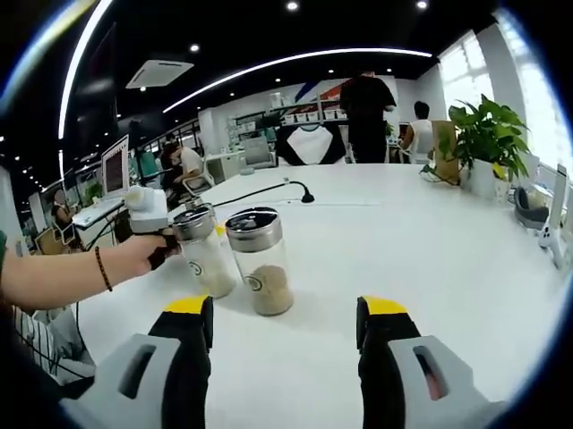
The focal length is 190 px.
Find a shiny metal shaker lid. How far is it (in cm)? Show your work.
Pixel: (255, 228)
Edge pixels: (228, 236), (280, 223)
Apparent size = sqrt((280 - 228)**2 + (236 - 223)**2) = 54 px
True size ~ 4.9 cm
Depth = focal length * true size / apparent size = 190 * 4.9 / 54 = 17.2 cm
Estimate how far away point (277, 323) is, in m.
0.19
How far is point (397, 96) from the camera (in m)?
3.43
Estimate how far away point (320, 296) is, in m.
0.22
